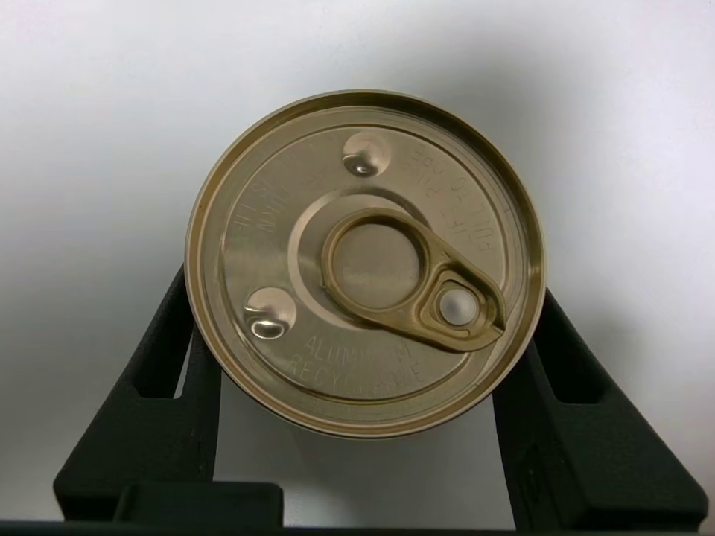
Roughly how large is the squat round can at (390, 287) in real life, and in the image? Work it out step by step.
Actual size ≈ 6.7 cm
Edge pixels: (230, 147), (499, 382)
Size in pixels = √((499 - 230)² + (382 - 147)²) = 357 px
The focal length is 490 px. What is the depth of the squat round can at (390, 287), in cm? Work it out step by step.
Depth = focal length · actual size / size in pixels = 490 · 6.7 / 357 = 9.2 cm
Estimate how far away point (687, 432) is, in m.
0.12
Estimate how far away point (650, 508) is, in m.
0.07
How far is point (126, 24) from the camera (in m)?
0.14
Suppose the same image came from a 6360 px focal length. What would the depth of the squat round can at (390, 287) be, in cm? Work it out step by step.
Depth = focal length · actual size / size in pixels = 6360 · 6.7 / 357 = 119.4 cm
